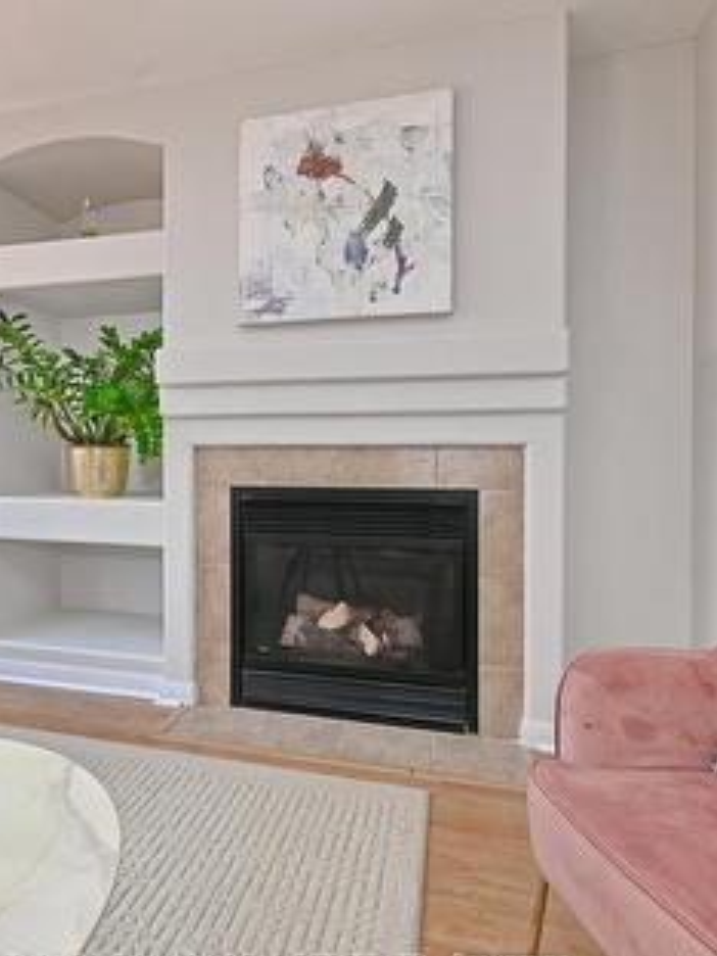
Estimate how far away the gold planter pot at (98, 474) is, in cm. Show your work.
Edge pixels: (66, 466), (129, 466)
Actual span ≈ 28.2 cm
Span in pixels = 129 - 66 = 63 px
Focal length ≈ 670 px
Distance = focal length · actual span / span in pixels = 670 · 28.2 / 63 = 299.9 cm
